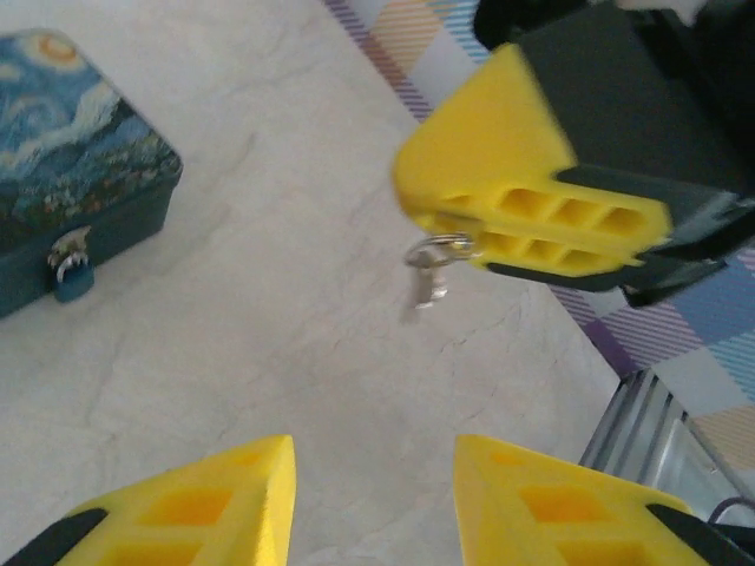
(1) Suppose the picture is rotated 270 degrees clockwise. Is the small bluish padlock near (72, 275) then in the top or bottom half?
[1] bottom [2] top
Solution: 1
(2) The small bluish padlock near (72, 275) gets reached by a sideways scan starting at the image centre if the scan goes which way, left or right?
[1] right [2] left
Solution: 2
